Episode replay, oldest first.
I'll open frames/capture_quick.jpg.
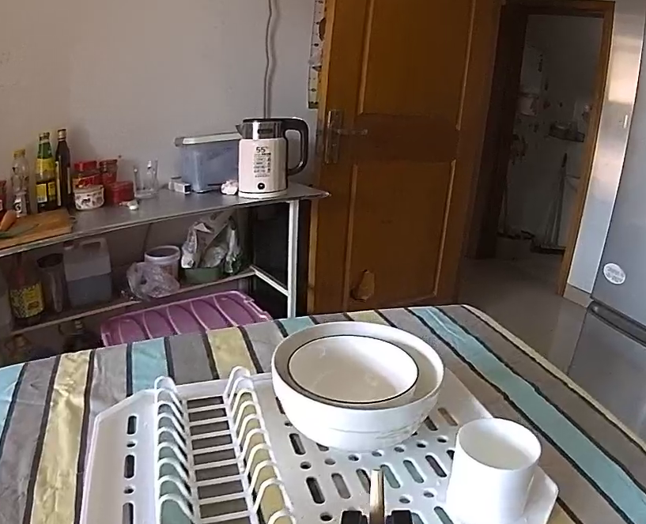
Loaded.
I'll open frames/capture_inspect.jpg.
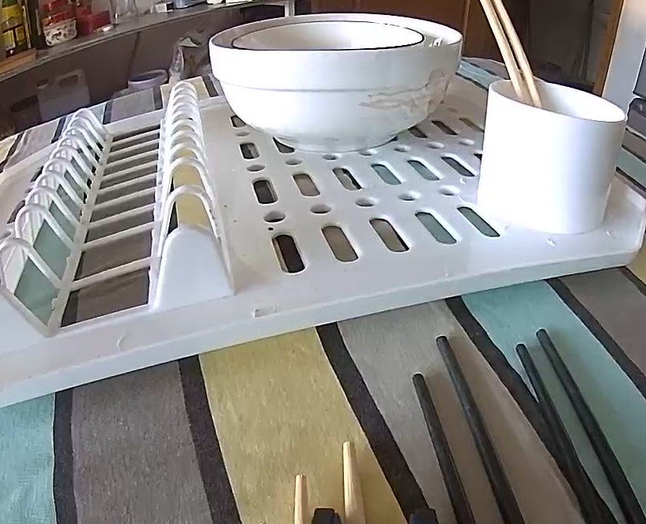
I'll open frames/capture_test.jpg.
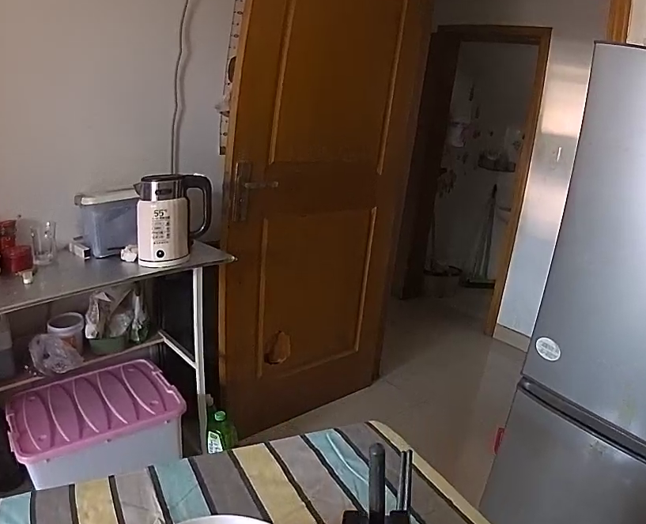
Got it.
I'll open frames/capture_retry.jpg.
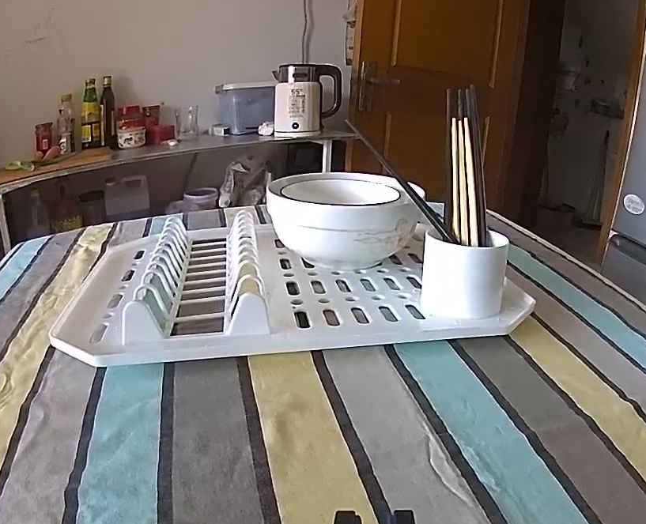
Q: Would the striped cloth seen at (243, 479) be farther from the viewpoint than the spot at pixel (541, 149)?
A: no
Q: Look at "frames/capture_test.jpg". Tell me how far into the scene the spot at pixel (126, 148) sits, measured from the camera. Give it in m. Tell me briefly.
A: 1.54 metres.
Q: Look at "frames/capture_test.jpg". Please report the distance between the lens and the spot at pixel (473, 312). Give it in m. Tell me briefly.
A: 3.34 metres or so.
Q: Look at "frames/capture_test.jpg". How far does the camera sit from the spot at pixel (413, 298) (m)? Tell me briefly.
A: Roughly 3.49 metres from the viewpoint.
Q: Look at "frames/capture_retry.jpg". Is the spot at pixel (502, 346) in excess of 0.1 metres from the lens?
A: yes
